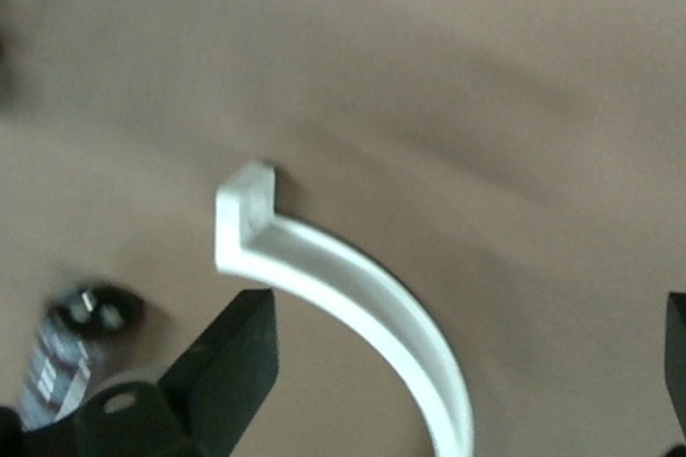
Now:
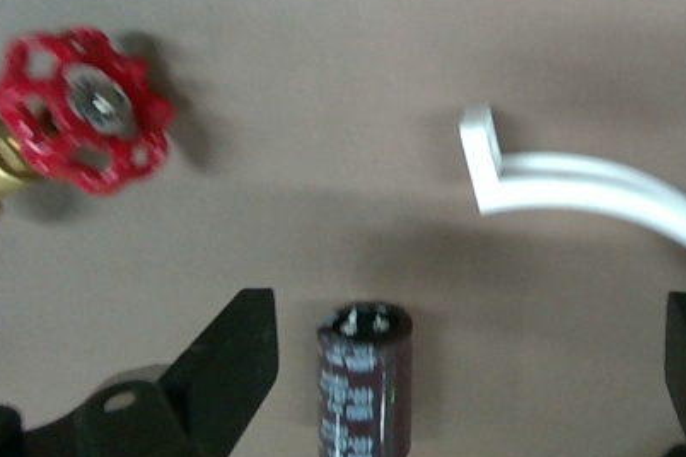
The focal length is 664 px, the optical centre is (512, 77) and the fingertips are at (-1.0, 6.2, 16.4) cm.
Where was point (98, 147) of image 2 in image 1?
out of view
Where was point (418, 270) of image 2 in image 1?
[168, 274]
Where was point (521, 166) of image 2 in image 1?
[282, 233]
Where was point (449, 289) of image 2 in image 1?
[189, 301]
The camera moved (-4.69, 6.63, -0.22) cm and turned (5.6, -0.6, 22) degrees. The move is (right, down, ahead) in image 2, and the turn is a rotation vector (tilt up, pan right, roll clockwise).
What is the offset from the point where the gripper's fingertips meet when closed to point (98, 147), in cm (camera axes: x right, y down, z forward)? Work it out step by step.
Match in image 1: out of view, so can't triangulate
Depth by eye ~ 18.1 cm
Right of the camera = (x - centre x) * depth / focal length = (98 - 512) * 18.1 / 664 = -11.3 cm
Down from the camera = (y - centre y) * depth / focal length = (147 - 77) * 18.1 / 664 = 1.9 cm
Offset = (right, down, depth) - fingertips = (-11.3, 1.9, 18.1) - (-1.0, 6.2, 16.4) = (-10.3, -4.3, 1.7) cm
If I closed now, would that point be between the fingertips? no
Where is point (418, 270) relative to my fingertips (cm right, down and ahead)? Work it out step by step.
Match in image 1: (168, 274)
Lens distortion: small
With the camera's turn undone = (168, 274) rotated by (-5.6, 0.6, -22) degrees = (277, 464)
Shift in y = 464 - 270 = 194 px
Pixels from centre = 464 - 77 = 387 px
Depth = (focal length * move down - pixels from centre * move ahead) / shift = (664 * 6.63 - 387 * (-0.22)) / 194 = (4402.32 - (-85.14)) / 194 = 4487.46 / 194 = 23.1 cm
Right of the camera = (x - centre x) * depth / focal length = (418 - 512) * 23.1 / 664 = -3.3 cm
Down from the camera = (y - centre y) * depth / focal length = (270 - 77) * 23.1 / 664 = 6.7 cm
Offset = (right, down, depth) - fingertips = (-3.3, 6.7, 23.1) - (-1.0, 6.2, 16.4) = (-2.3, 0.5, 6.7) cm
If I closed now, would that point be between the fingertips? no
